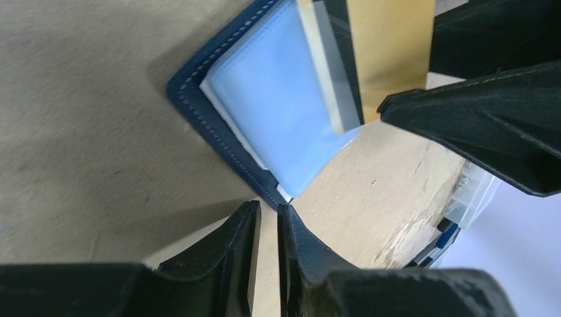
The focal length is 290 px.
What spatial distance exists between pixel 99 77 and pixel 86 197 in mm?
41

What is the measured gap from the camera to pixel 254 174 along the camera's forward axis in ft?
0.46

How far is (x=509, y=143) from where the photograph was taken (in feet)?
0.40

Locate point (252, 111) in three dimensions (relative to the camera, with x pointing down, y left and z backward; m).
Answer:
(-0.019, 0.011, -0.116)

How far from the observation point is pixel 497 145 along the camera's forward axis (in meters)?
0.12

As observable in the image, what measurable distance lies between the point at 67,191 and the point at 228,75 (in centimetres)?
6.5

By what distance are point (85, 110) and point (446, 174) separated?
453 mm

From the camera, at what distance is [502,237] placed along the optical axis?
0.68 metres

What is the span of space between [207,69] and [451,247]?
34.94 inches

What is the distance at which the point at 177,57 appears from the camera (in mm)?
98

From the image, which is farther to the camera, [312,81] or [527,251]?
[527,251]

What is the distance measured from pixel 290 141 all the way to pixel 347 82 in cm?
4.0

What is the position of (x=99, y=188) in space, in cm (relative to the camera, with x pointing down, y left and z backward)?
(1.0, 6.3, -10.0)

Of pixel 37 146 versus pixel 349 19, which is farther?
pixel 349 19

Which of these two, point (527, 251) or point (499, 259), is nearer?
point (527, 251)

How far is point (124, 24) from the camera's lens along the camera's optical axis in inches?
3.33

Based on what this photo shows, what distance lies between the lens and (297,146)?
5.79 inches

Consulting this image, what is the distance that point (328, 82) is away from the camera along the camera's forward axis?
13.7 centimetres

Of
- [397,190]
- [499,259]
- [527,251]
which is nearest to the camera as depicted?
[397,190]

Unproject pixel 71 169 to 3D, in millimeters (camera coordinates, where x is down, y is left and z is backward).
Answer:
(4, 66, -91)

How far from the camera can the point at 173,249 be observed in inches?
5.24

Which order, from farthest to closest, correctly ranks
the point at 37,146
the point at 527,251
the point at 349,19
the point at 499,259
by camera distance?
the point at 499,259 → the point at 527,251 → the point at 349,19 → the point at 37,146
